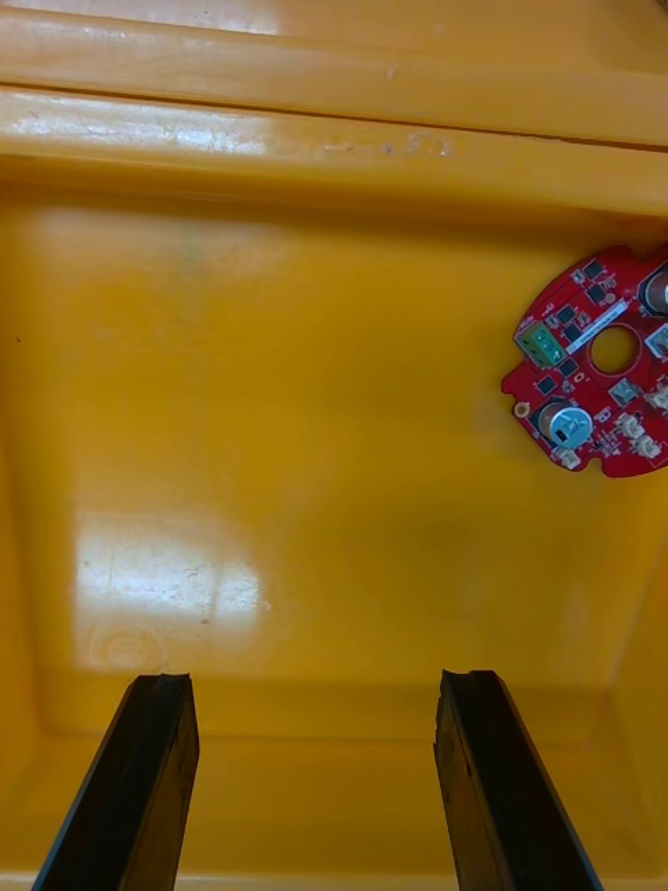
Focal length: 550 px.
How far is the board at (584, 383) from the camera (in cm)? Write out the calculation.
Physical size ≈ 8.2 cm
Endpoints: (584, 261), (584, 467)
Apparent size = 467 − 261 = 206 px
Depth = focal length × physical size / apparent size = 550 × 8.2 / 206 = 21.9 cm
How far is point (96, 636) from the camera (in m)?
0.27
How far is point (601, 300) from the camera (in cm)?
21.1
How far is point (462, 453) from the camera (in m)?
0.24
